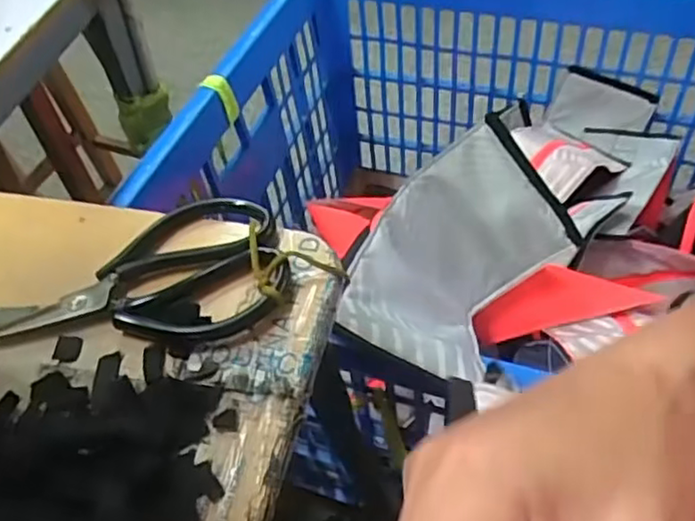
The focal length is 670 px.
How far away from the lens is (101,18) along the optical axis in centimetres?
73.5

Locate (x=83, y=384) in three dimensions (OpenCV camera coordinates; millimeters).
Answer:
(-142, 66, 361)

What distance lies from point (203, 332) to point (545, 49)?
0.758 meters

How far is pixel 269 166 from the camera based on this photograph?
3.076ft

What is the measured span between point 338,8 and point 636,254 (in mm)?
562

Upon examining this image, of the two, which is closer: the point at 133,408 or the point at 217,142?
the point at 133,408

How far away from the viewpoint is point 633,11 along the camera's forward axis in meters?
0.863

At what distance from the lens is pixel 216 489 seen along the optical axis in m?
0.317

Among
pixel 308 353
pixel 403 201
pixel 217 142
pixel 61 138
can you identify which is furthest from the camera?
pixel 61 138

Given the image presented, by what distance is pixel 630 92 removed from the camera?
941 millimetres

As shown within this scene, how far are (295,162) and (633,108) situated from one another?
1.650 ft

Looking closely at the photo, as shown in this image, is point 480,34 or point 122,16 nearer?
point 122,16

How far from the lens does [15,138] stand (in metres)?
1.510

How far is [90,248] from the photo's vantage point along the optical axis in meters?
0.421

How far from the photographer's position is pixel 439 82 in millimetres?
1047

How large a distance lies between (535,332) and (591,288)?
0.064 meters

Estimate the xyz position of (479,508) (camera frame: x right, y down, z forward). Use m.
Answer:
(0.033, 0.061, 0.166)

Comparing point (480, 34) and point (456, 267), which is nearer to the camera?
point (456, 267)

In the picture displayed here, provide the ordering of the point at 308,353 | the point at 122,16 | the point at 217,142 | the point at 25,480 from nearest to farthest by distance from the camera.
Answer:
the point at 25,480 → the point at 308,353 → the point at 122,16 → the point at 217,142

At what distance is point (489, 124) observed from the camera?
21.83 inches

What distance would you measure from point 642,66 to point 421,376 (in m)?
0.670

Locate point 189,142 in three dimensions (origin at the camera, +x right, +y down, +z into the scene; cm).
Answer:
(-20.0, -15.0, 84.2)

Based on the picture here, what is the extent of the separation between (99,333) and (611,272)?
621 mm
